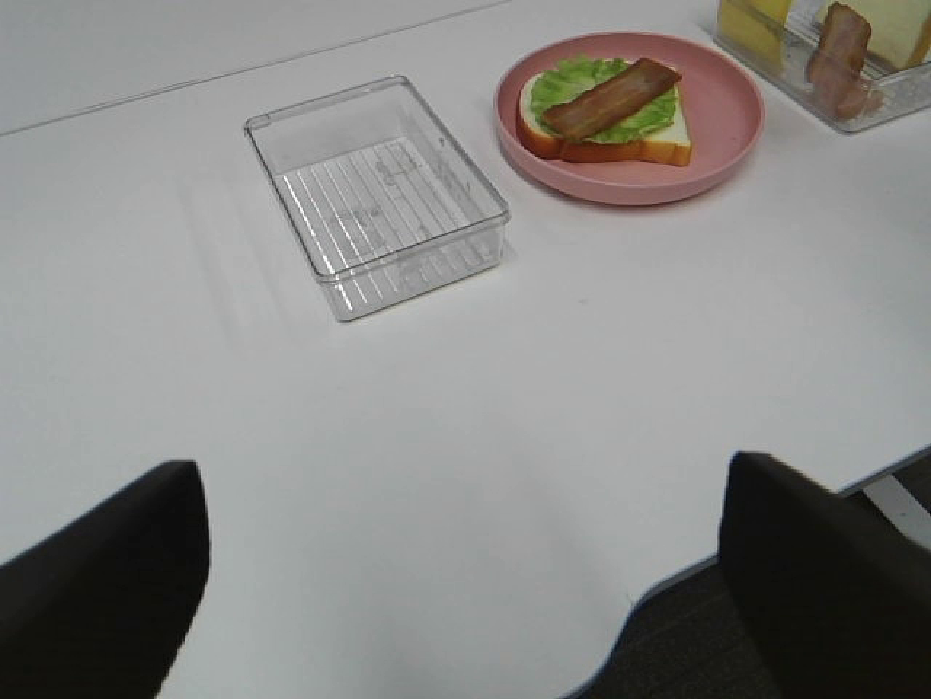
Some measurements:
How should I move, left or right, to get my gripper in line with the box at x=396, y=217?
left
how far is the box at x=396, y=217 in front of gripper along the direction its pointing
16.9 inches
